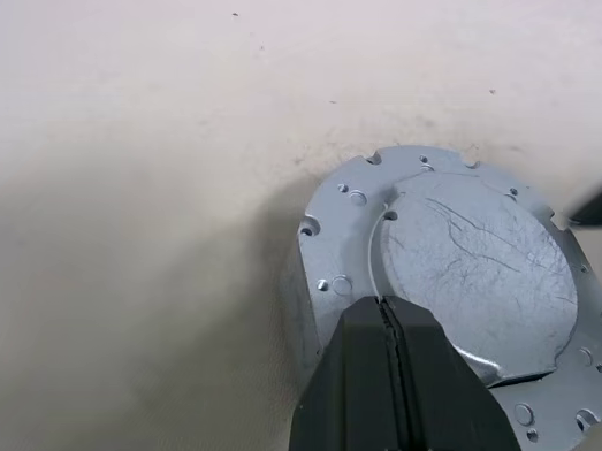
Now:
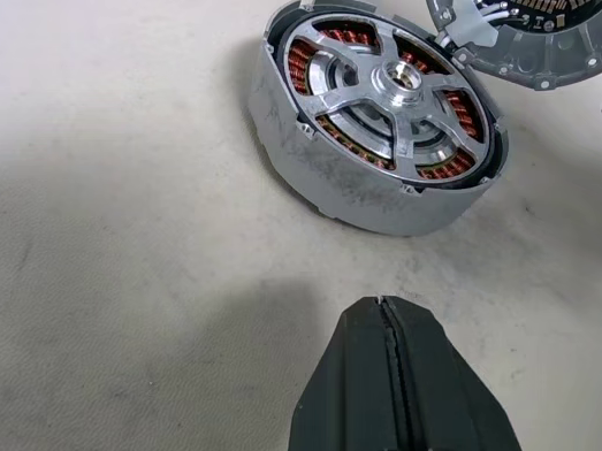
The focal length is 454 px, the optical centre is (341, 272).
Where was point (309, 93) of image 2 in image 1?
moved
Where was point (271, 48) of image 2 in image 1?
moved
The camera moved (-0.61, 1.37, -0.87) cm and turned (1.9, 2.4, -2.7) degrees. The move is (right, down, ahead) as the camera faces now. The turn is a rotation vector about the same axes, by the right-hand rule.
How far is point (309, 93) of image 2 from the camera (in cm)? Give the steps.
In image 1: it moved, so can't triangulate
Depth: about 14.0 cm
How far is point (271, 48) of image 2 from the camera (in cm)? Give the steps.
In image 1: it moved, so can't triangulate
Depth: about 14.4 cm
